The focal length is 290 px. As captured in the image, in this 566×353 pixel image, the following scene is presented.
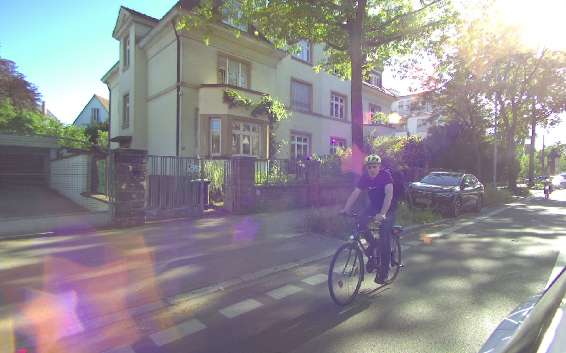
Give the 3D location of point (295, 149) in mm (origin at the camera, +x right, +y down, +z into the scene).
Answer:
(1028, -1420, 18386)

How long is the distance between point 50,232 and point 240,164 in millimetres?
4968

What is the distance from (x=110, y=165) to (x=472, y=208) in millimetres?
14116

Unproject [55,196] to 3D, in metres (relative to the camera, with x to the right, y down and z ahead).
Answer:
(-9.95, 1.01, 13.02)

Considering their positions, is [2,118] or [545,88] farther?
[545,88]

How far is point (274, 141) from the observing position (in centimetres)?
1661

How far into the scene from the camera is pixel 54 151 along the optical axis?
17953 millimetres

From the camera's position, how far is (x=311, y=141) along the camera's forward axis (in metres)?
19.2

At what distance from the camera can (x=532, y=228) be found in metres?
8.20

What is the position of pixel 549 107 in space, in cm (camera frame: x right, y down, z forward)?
(2865, -668, 3106)

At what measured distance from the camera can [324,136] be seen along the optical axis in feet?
66.1

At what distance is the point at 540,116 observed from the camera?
32228mm

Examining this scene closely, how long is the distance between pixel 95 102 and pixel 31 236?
56706mm

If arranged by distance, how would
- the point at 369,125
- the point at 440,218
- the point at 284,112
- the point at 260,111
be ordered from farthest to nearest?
the point at 369,125, the point at 284,112, the point at 260,111, the point at 440,218

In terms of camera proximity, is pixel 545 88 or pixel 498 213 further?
pixel 545 88

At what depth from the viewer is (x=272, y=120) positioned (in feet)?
54.9

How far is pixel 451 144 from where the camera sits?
86.3 ft

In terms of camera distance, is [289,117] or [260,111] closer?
[260,111]

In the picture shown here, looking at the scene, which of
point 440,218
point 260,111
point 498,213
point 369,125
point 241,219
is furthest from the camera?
point 369,125

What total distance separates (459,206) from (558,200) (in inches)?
468

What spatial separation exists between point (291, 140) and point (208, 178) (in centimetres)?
721

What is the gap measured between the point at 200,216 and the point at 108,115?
58.7 feet

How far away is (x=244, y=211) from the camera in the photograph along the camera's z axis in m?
9.25
